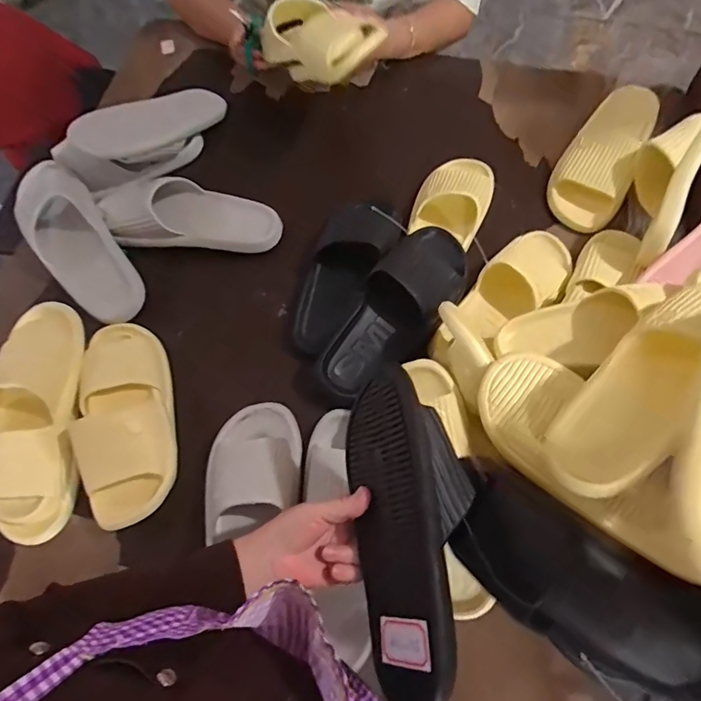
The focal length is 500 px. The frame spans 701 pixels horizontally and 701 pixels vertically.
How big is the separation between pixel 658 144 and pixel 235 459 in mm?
689

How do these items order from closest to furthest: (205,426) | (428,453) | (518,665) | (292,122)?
(428,453) < (518,665) < (205,426) < (292,122)

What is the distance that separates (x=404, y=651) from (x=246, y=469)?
0.27 m

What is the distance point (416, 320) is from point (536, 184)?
1.140 ft

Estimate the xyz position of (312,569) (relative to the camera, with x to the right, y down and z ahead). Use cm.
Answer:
(-3.5, 20.0, 45.7)

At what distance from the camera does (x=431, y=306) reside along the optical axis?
2.049 ft

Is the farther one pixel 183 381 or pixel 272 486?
pixel 183 381

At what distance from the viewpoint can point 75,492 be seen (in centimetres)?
60.7

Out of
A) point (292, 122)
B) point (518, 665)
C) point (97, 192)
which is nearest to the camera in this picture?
point (518, 665)

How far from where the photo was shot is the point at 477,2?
2.946 feet

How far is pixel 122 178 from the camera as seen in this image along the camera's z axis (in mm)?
808

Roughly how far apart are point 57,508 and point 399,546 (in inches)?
17.17

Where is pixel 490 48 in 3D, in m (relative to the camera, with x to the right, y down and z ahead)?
(0.558, -1.200, 1.992)

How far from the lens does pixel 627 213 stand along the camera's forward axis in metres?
0.75

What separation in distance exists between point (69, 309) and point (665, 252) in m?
0.77

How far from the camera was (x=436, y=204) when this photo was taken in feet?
2.39

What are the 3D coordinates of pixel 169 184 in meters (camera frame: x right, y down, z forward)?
(-0.268, -0.245, 0.738)

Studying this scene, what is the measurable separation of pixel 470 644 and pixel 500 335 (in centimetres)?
34.6

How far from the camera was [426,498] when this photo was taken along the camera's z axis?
0.40 m

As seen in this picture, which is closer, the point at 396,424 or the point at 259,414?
the point at 396,424

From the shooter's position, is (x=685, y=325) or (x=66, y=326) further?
(x=66, y=326)

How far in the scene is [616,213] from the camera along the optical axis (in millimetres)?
741

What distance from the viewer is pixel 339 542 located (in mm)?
475
